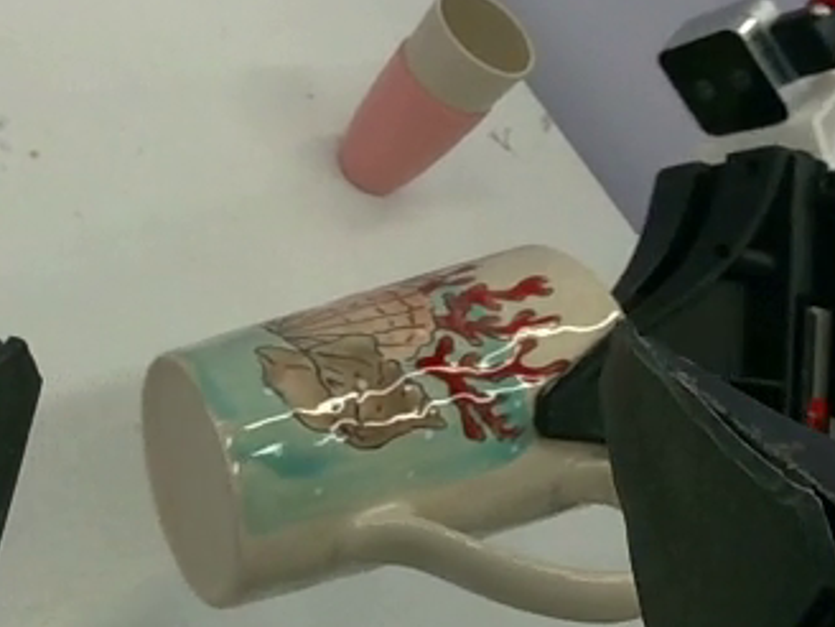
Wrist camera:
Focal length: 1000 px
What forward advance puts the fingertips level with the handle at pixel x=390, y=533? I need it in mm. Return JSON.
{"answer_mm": 37}
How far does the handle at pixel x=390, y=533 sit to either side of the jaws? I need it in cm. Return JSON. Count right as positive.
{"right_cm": 1.7}
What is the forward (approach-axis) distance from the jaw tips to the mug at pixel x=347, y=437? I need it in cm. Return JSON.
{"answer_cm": 5.7}
